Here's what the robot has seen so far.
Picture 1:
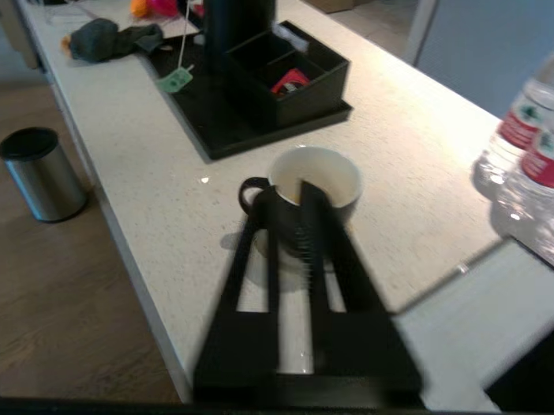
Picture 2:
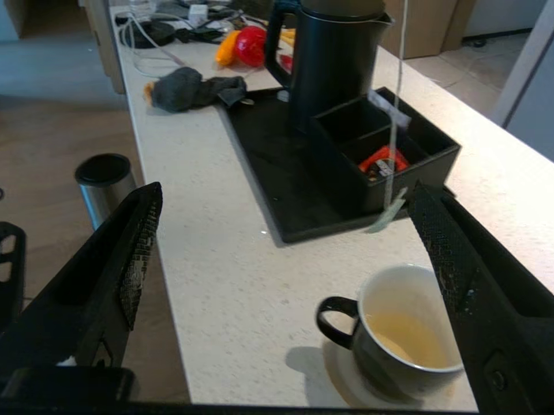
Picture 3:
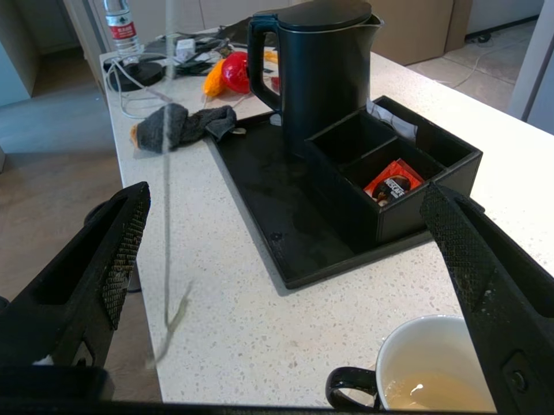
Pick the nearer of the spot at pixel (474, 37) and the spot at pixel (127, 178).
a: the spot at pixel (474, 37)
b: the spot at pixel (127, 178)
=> b: the spot at pixel (127, 178)
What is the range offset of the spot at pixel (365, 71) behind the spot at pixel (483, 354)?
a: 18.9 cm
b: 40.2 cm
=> b: 40.2 cm
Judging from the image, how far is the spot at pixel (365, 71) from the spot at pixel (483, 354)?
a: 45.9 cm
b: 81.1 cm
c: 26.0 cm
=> a: 45.9 cm
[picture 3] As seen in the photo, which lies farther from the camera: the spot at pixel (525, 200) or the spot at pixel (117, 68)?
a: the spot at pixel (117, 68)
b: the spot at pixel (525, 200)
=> a: the spot at pixel (117, 68)
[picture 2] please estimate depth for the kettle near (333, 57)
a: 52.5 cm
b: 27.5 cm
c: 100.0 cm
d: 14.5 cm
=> a: 52.5 cm
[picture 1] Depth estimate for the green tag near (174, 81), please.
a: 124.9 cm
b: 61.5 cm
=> b: 61.5 cm
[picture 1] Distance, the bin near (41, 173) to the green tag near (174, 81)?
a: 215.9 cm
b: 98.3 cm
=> b: 98.3 cm
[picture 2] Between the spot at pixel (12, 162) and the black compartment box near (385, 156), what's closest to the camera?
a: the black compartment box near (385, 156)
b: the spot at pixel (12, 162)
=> a: the black compartment box near (385, 156)
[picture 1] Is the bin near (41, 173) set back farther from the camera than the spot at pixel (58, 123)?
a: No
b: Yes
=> a: No
